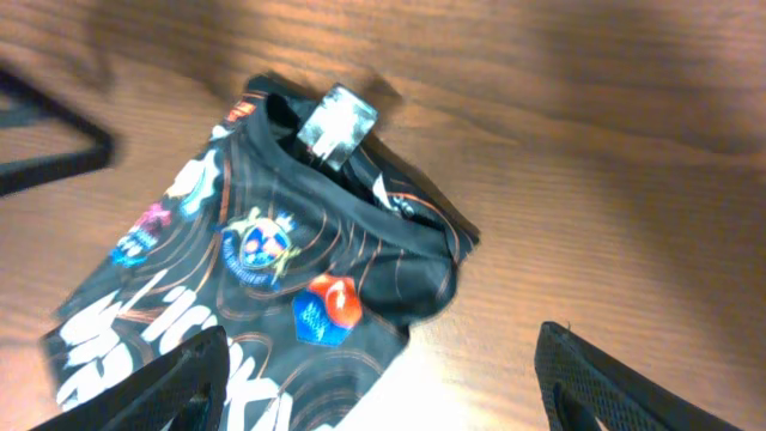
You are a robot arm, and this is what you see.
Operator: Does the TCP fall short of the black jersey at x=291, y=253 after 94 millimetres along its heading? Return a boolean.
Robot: true
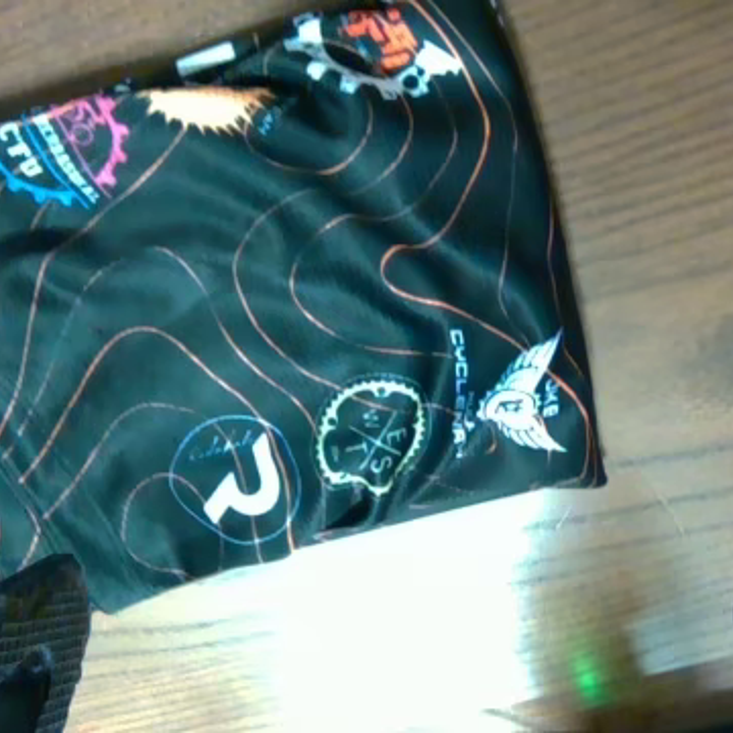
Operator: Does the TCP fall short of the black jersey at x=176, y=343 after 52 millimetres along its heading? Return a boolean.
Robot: true
